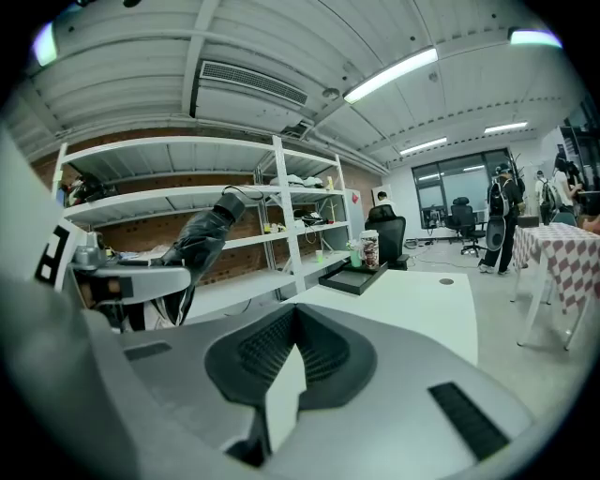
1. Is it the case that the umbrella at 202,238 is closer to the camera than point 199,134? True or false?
True
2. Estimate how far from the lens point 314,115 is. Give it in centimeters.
About 197.5 cm
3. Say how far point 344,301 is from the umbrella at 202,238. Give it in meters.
About 0.483 m
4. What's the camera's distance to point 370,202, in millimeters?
About 3872 mm
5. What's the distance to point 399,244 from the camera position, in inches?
About 53.5 in
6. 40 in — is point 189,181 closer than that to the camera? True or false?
False
